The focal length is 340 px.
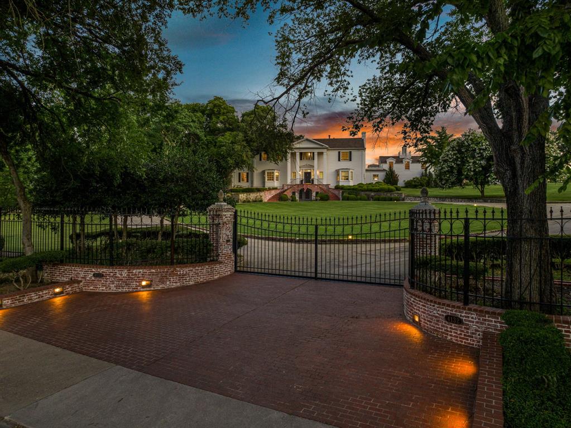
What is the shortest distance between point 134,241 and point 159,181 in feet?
8.34

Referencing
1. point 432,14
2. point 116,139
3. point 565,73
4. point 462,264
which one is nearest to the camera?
point 565,73

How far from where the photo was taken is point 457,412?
13.2 feet

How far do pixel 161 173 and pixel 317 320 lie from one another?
8861mm

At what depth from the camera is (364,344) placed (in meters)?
5.99

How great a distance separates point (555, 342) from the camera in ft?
14.7

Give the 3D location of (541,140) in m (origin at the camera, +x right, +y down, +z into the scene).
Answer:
(4.56, -1.31, 6.14)

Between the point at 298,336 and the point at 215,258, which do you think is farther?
the point at 215,258

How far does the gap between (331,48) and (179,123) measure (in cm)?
2668

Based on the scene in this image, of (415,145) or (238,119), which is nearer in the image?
(415,145)

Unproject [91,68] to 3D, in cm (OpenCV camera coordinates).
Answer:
(-562, -423, 1001)

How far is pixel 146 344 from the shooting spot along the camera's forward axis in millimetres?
6010

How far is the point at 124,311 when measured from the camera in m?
7.94

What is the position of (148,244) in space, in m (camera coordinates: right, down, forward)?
(-4.78, 1.05, 12.06)

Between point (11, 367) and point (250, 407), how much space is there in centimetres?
389

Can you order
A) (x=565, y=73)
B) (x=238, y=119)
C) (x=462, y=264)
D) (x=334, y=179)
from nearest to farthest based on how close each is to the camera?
(x=565, y=73), (x=462, y=264), (x=238, y=119), (x=334, y=179)

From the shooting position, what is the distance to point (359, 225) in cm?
2379

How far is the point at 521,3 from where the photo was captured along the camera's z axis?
520 cm

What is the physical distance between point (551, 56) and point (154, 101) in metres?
10.3

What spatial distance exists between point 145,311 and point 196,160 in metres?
7.17

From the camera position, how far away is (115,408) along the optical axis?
4.13 meters

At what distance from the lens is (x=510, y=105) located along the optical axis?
6383 millimetres
